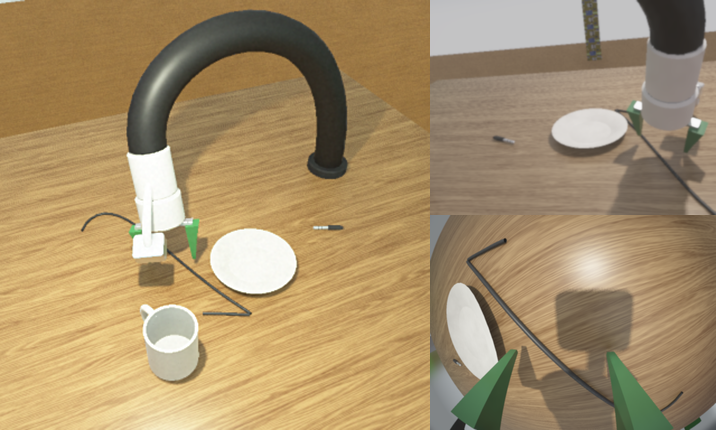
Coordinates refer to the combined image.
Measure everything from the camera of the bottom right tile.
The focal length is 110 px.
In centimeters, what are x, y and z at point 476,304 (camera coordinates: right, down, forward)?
(-10.1, -1.9, 8.6)

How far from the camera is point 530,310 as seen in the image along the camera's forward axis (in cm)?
9.6

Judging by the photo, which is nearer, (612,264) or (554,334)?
(612,264)

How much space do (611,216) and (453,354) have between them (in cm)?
41.2

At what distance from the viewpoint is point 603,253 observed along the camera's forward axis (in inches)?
2.88

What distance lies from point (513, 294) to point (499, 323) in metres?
0.04

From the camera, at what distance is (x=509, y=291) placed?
9.4 centimetres

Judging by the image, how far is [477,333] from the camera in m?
0.12

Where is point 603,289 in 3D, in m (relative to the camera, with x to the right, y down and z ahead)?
(0.023, -0.025, 0.081)

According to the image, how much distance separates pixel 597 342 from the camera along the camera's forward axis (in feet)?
0.31

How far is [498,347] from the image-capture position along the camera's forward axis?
117 mm

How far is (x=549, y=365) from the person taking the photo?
0.11m

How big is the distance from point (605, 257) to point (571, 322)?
59 mm

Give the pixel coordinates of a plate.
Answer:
(470, 331)

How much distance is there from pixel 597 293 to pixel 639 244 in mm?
57

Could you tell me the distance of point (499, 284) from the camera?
0.09 meters

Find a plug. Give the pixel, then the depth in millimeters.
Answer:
(456, 362), 167 millimeters

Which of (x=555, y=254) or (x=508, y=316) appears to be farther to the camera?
(x=508, y=316)
